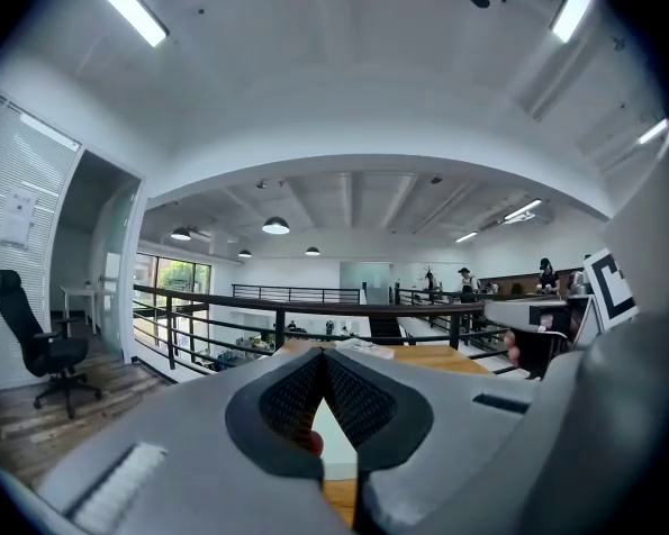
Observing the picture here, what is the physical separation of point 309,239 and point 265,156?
6226 millimetres

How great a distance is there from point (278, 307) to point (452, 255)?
8.385 meters

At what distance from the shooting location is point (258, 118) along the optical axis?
54.98 inches

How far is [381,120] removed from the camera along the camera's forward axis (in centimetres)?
124.9

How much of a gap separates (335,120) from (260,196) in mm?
3942

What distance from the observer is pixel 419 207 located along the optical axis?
508.8cm

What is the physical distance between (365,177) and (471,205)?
11.287ft

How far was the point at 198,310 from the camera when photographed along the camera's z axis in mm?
6050

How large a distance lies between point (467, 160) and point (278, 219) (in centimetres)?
295.7

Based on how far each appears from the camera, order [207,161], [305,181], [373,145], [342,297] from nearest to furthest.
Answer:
[373,145] < [207,161] < [305,181] < [342,297]

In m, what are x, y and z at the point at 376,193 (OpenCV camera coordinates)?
(1.243, -2.171, 4.736)

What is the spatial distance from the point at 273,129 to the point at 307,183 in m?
2.965

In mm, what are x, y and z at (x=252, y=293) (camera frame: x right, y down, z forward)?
(-3939, 1286, 7587)

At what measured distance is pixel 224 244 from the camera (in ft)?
16.518

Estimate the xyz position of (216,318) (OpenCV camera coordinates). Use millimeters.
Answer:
(-5558, 2455, 6816)

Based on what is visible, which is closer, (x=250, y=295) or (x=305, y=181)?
(x=305, y=181)

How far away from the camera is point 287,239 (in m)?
7.545

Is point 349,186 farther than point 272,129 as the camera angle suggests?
Yes

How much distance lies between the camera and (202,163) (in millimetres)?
1398

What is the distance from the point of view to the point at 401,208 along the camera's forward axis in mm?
5320

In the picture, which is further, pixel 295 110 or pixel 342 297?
pixel 342 297

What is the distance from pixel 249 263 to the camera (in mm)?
7699

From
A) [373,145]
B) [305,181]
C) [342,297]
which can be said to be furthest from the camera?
[342,297]
